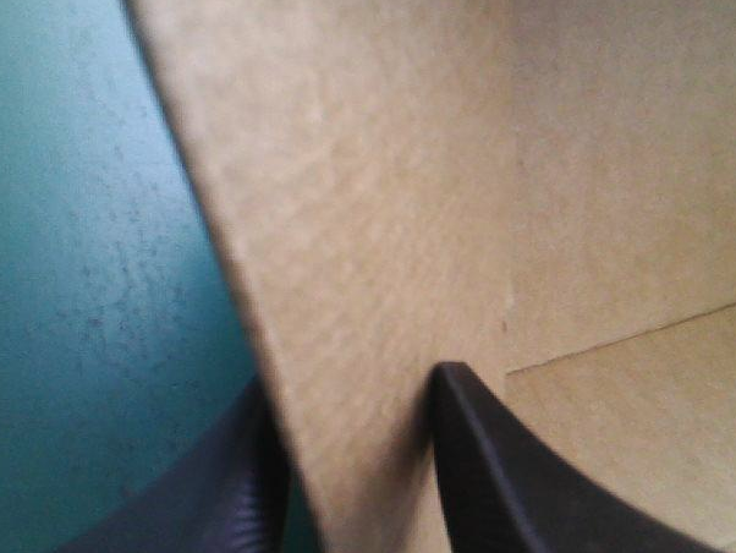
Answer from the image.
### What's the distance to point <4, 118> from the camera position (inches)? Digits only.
10.8

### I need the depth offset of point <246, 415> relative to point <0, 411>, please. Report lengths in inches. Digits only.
-6.5

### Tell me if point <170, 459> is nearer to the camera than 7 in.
no

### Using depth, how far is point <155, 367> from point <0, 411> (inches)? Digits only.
2.5

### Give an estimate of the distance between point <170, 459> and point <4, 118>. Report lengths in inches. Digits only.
6.8

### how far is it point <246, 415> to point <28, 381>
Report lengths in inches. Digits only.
8.4

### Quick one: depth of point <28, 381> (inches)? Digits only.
10.4

